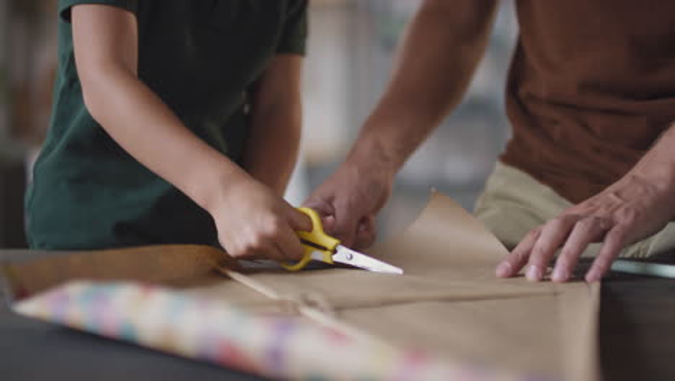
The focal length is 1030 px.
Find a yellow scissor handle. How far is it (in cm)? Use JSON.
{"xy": [315, 240], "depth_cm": 92.4}
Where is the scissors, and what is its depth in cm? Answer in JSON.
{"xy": [332, 250], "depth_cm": 91.8}
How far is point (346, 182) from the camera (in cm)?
113.8
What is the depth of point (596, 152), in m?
1.15
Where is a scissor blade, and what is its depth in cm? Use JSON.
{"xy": [364, 261], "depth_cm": 90.3}
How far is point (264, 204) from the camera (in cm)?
88.0
